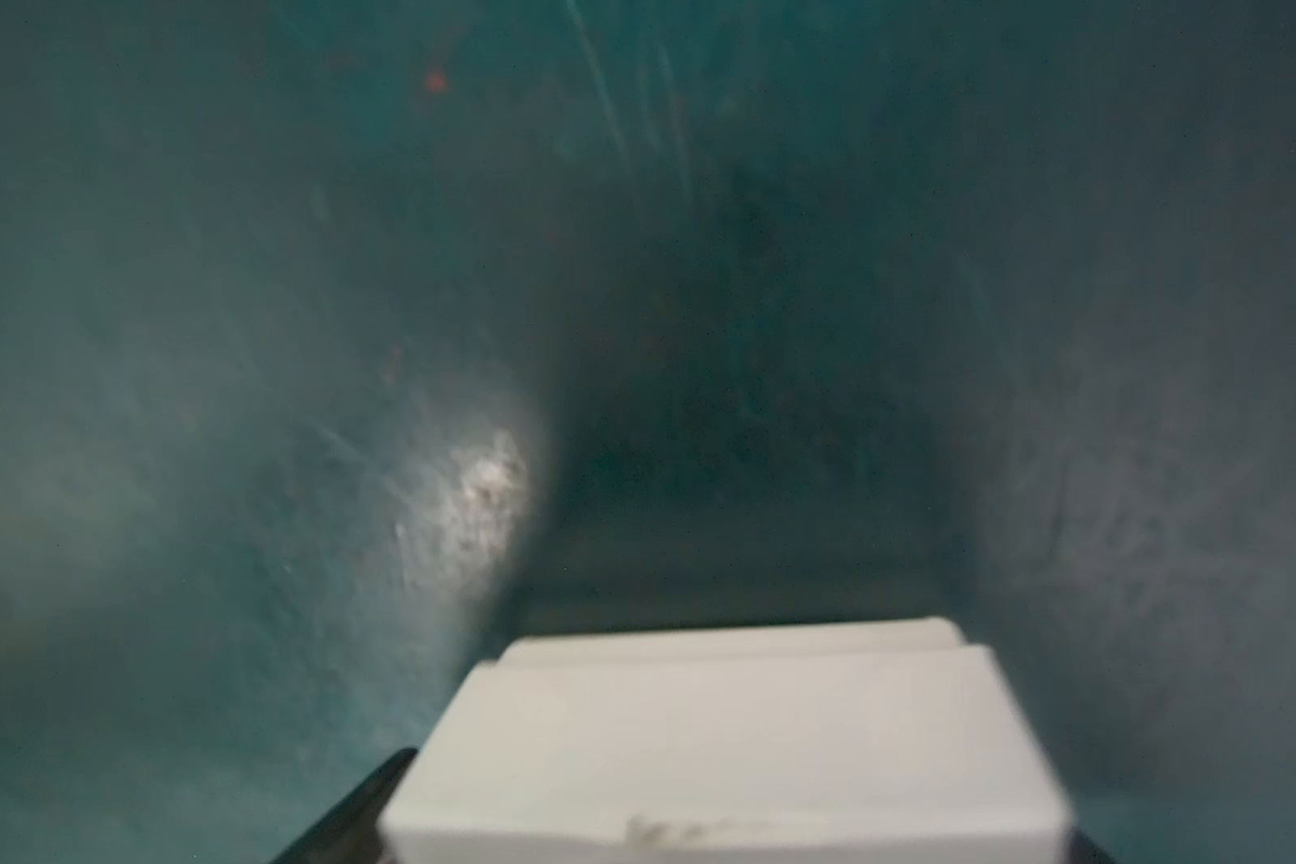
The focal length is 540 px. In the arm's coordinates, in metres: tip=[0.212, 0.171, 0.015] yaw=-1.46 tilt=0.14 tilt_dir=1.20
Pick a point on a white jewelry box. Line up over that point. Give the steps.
White jewelry box: pixel (729, 754)
Spot straight below the gripper: (689, 751)
Offset right in the image ~ 0.008 m
Offset up in the image ~ 0.026 m
Image right, in the arm's axes = (cos(yaw), sin(yaw)) = (cos(-1.46), sin(-1.46)) = (0.111, -0.994)
Image up, in the arm's axes = (-sin(yaw), cos(yaw)) = (0.994, 0.111)
Move = offset right * image right + offset up * image up = 0.008 * (0.111, -0.994) + 0.026 * (0.994, 0.111) = (0.027, -0.005) m
Goal = tip + move = (0.212, 0.171) + (0.027, -0.005) = (0.239, 0.166) m
Length of the move = sqrt(0.027**2 + (-0.005)**2) = 0.027 m
Already lined up (within 0.02 m)? 0.027 >= 0.02, so no
